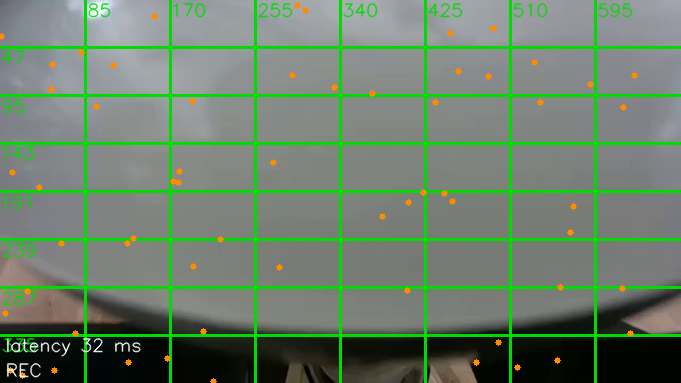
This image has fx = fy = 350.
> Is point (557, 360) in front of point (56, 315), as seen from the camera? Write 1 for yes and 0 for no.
1
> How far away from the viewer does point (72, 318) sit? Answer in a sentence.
It's 7.2 inches away.
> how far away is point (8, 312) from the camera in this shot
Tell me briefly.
Maybe 7.2 inches.
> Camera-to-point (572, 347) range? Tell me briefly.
Estimated at 2.2 inches.
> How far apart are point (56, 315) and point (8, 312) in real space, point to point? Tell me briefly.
Approximately 0.9 inches.
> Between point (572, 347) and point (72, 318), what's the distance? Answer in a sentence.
My estimate is 8.9 inches.
